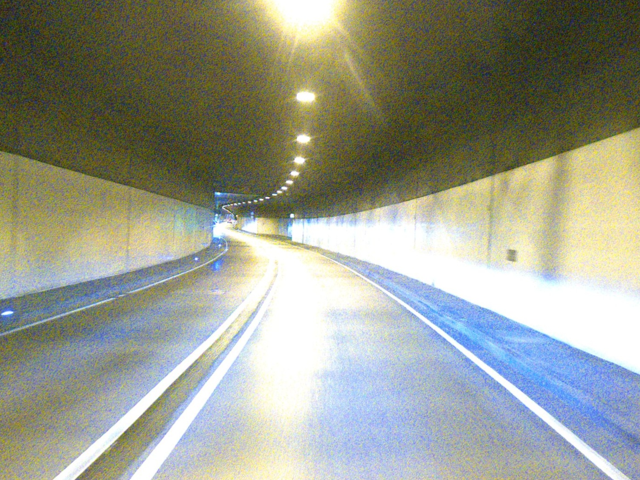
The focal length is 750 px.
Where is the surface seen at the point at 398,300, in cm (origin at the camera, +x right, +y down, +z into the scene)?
(190, 139, 1786)

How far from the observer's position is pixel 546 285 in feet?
38.0

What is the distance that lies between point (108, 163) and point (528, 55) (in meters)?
13.3

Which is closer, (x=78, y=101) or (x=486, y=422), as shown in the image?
(x=486, y=422)

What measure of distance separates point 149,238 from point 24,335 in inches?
682

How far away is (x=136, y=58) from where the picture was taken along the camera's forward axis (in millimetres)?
15424

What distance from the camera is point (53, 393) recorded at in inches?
288

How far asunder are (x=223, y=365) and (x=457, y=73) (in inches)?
375

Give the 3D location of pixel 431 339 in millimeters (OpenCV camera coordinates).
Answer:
(1694, 1442, 11287)

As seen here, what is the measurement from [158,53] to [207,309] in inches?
196

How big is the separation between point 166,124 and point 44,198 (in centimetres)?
876

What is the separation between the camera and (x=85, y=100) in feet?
63.4

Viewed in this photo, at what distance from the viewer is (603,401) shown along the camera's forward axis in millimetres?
6542

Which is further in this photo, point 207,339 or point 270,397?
point 207,339

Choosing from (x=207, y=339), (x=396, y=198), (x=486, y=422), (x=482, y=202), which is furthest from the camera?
(x=396, y=198)

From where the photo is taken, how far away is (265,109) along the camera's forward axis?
2133cm

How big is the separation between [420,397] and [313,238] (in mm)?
64991

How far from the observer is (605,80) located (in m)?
9.46

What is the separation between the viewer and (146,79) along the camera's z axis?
686 inches

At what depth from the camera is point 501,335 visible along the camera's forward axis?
11.0 m

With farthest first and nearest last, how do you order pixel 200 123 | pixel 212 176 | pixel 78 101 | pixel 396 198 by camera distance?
1. pixel 212 176
2. pixel 396 198
3. pixel 200 123
4. pixel 78 101

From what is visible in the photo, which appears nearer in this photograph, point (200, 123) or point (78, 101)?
point (78, 101)

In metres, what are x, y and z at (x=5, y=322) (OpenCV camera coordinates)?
(-5.10, 1.28, 12.36)
